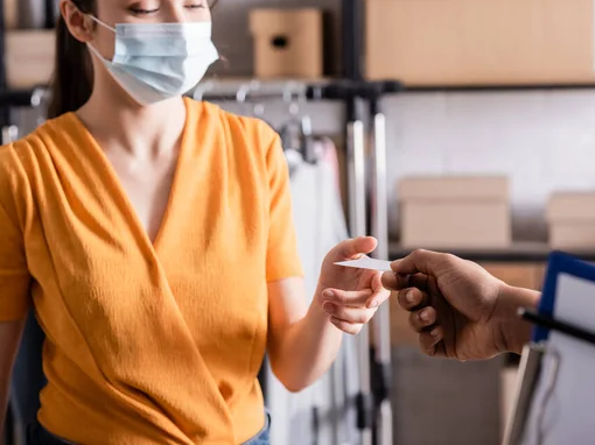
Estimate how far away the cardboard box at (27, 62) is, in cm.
258.4
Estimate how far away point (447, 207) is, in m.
2.461
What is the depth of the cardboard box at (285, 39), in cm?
250.8
